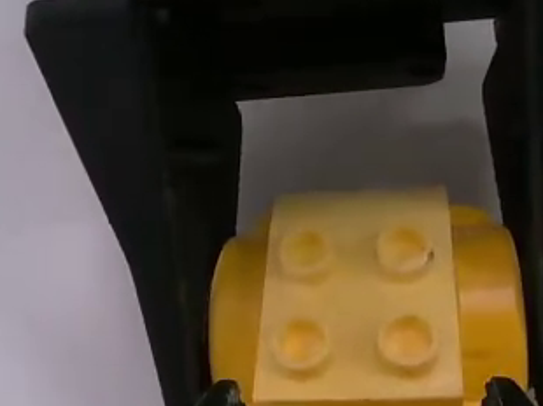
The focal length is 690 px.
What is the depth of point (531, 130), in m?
0.104
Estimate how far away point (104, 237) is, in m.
0.175
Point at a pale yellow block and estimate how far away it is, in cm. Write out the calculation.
Pixel: (358, 324)
Endpoints: (263, 301), (456, 301)
Size in pixels = 456 - 263 = 193 px
Actual size ≈ 2.9 cm
Distance = focal length · actual size / size in pixels = 690 · 2.9 / 193 = 10.4 cm
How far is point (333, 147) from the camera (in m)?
0.184
